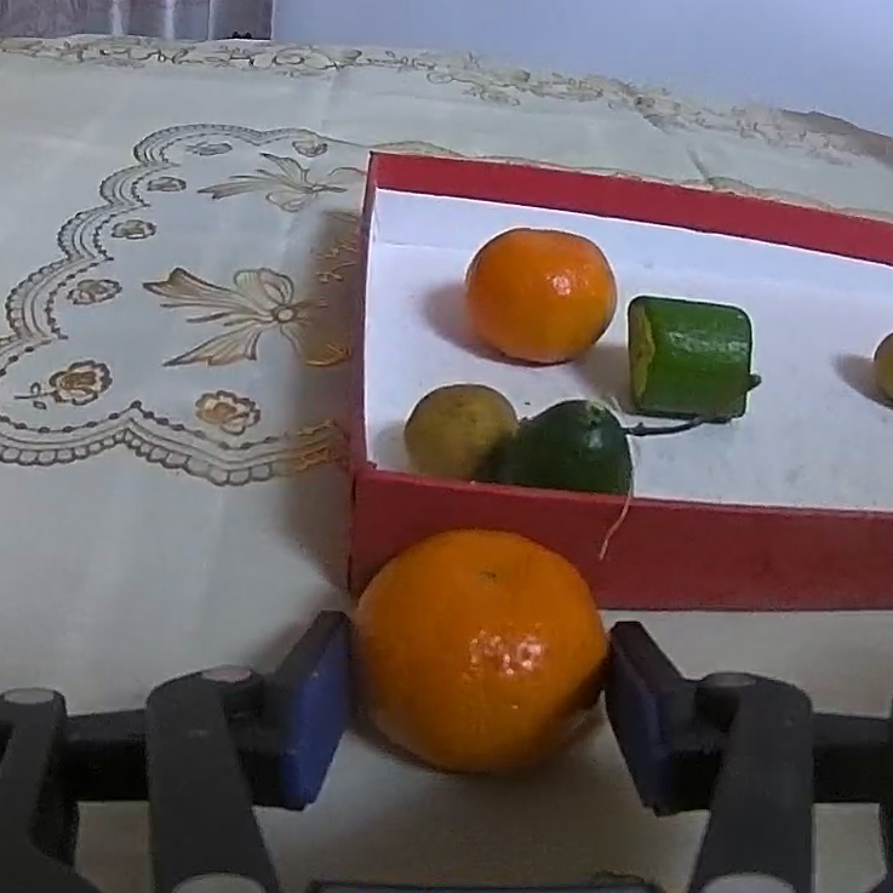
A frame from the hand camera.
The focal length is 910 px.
the orange at (x=481, y=634), width
Report lengths in centimeters. Format: JSON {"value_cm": 3.9}
